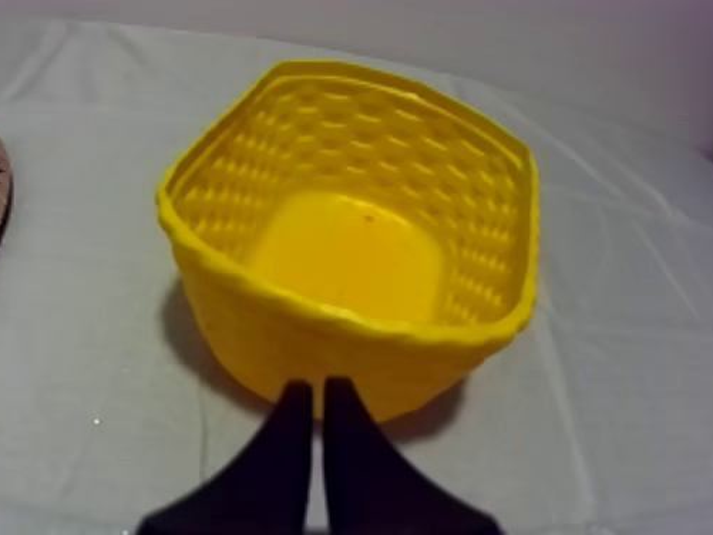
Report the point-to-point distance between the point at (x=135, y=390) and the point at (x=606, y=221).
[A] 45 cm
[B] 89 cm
A
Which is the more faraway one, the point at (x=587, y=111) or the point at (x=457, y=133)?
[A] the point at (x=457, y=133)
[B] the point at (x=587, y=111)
B
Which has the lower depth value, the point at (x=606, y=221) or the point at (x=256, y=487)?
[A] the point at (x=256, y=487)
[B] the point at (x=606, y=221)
A
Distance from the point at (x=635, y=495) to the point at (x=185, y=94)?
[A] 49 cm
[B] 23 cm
A
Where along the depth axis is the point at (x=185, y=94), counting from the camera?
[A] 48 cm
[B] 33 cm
A
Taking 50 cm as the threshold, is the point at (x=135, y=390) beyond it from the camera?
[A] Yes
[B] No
B
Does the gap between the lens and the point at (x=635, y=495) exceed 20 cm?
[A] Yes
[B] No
A
